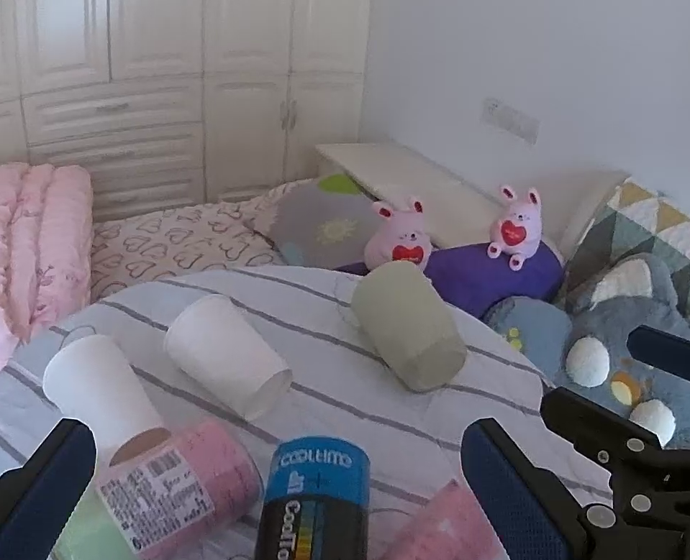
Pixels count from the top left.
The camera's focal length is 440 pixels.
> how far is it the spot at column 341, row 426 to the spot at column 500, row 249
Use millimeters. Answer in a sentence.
That's roughly 679 mm.
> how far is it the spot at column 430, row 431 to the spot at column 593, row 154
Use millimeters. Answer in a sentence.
That's roughly 1069 mm.
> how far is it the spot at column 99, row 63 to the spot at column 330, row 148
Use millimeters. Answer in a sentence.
That's roughly 1021 mm.
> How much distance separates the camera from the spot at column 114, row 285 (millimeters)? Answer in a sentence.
It's roughly 1116 mm from the lens.
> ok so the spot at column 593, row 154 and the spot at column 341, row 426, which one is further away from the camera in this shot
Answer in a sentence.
The farther one is the spot at column 593, row 154.
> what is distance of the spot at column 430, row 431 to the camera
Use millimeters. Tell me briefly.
342 mm from the camera.
